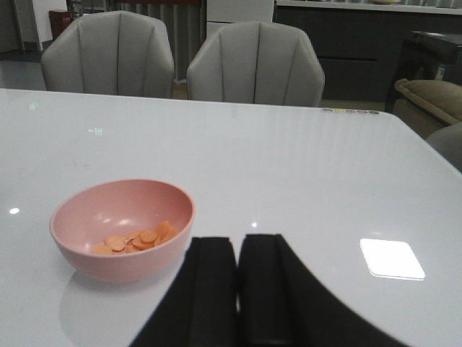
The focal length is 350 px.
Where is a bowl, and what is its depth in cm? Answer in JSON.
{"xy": [118, 207], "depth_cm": 40.8}
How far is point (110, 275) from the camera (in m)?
0.305
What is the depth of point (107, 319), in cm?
30.8
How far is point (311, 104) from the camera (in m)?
1.226
